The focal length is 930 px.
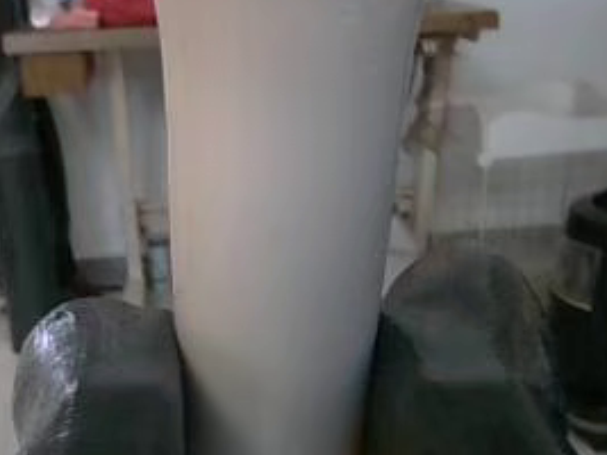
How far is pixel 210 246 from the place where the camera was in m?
0.081

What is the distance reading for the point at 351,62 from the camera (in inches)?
2.99

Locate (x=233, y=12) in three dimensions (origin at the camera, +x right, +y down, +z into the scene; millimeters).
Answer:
(-5, -16, 71)

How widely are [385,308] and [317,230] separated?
0.023 m

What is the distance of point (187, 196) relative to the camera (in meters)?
0.081

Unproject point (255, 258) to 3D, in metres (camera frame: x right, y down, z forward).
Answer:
(-0.004, 0.003, 0.080)

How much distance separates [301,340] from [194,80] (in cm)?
2.5

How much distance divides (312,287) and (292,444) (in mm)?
17

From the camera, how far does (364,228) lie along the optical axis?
0.281 feet

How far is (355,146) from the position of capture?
8.2 cm

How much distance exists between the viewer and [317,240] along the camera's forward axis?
8.1cm

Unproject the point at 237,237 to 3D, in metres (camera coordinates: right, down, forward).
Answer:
(-0.006, 0.001, 0.080)

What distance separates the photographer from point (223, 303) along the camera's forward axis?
8.3cm

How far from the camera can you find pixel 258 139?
0.077 metres

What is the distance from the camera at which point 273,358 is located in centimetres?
8.4
